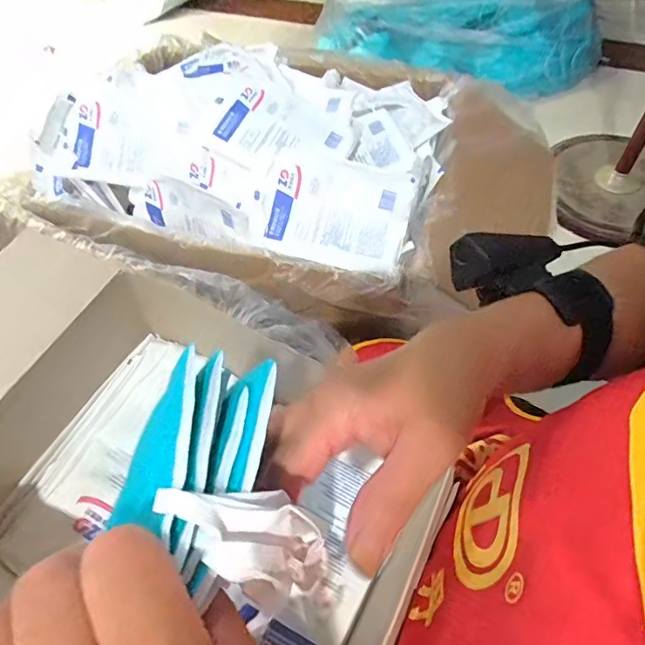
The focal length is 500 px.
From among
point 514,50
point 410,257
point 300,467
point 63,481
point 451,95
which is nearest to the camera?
point 300,467

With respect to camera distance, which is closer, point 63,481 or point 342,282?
point 63,481

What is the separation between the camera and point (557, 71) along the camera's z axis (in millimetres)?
1818

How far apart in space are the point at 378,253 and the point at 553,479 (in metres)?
0.412

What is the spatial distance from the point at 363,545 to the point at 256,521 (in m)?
0.053

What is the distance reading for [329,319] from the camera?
63.3 cm

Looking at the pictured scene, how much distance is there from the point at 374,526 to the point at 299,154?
20.22 inches

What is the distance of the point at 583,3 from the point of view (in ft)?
6.371

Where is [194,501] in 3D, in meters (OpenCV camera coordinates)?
(-0.040, 0.056, 0.157)

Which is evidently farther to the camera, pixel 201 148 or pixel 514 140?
pixel 514 140

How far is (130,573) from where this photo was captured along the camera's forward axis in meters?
0.138

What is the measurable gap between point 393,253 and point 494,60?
5.333ft

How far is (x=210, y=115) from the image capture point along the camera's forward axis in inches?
25.81

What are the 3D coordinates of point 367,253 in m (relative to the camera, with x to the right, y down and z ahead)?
(0.054, -0.083, 0.600)

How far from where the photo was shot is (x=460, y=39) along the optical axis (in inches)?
73.58

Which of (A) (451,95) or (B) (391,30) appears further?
(B) (391,30)

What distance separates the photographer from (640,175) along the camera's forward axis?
142.0cm

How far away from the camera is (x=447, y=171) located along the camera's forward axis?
65.7 centimetres

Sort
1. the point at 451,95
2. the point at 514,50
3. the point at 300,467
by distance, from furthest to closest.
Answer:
the point at 514,50 > the point at 451,95 > the point at 300,467

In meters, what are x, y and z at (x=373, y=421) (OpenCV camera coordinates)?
(0.023, 0.044, 0.220)

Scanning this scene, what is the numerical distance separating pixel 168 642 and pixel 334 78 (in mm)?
891

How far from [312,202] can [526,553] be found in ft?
1.546

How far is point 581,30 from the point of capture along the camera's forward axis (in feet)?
6.104
